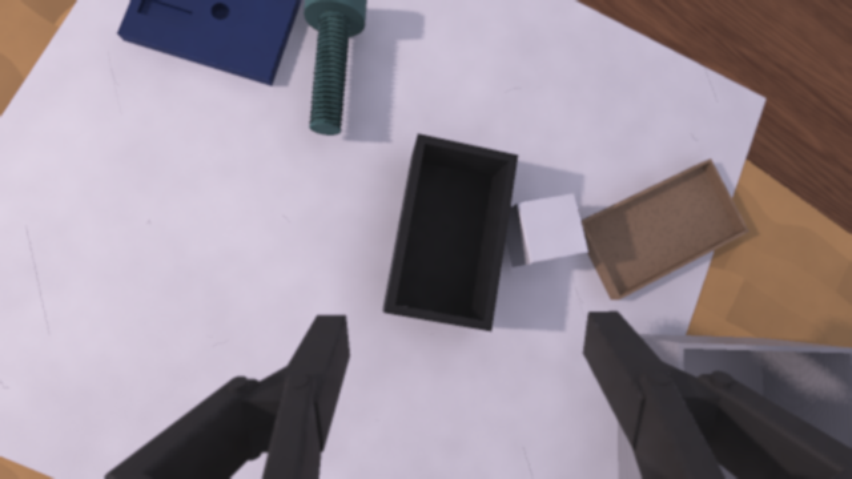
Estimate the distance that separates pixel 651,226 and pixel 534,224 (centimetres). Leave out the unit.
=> 10.3
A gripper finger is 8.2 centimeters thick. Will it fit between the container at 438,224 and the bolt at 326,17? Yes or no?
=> No.
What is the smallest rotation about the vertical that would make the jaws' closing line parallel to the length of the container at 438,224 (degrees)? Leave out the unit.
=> 79
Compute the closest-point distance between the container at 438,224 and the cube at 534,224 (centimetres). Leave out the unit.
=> 0.5
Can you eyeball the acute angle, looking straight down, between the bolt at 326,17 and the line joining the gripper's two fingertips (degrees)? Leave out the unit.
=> 86
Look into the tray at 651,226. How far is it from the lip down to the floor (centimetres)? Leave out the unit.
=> 0.8
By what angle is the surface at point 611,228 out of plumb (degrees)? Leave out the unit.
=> 90
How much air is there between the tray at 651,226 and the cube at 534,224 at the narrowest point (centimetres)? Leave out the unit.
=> 1.2
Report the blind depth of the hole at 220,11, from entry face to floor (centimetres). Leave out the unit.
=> 0.6
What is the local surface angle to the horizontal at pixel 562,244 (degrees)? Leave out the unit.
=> 0
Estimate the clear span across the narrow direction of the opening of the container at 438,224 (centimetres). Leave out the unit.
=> 5.0
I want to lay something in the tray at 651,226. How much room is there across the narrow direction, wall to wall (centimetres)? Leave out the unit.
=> 5.3
